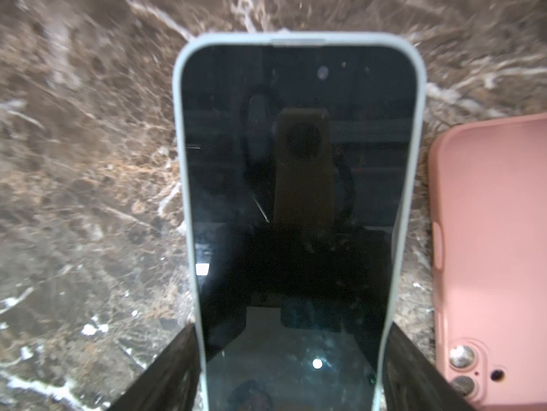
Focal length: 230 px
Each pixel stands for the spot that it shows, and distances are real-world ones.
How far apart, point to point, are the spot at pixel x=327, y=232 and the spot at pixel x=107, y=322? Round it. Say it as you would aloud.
Seventeen centimetres
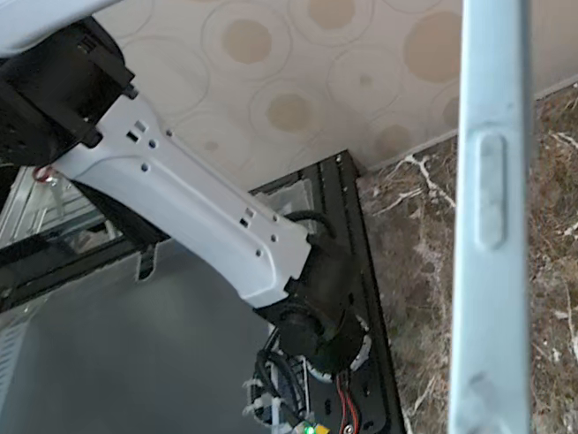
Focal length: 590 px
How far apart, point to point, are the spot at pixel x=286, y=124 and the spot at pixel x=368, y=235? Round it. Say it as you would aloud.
Twenty centimetres
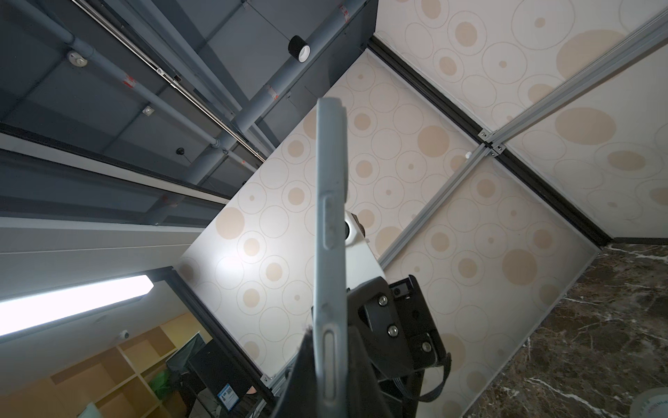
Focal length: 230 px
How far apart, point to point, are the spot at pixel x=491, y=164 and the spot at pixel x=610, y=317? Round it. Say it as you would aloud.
Forty-five centimetres
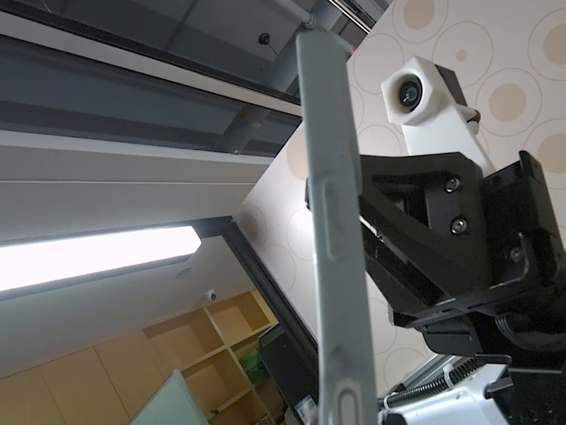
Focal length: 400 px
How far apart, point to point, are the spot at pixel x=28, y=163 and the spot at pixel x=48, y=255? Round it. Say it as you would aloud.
One hundred sixty-eight centimetres
